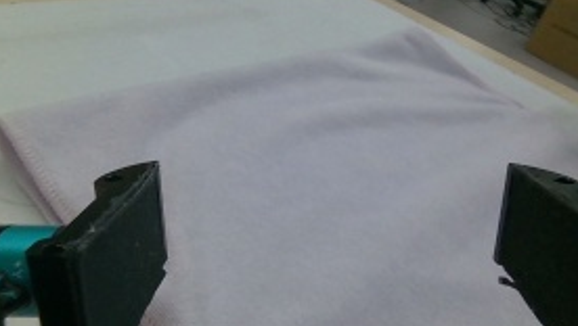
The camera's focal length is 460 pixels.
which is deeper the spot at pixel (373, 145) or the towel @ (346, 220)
The spot at pixel (373, 145).
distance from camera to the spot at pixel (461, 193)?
28.3 centimetres.
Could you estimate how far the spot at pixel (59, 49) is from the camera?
31.5 centimetres.
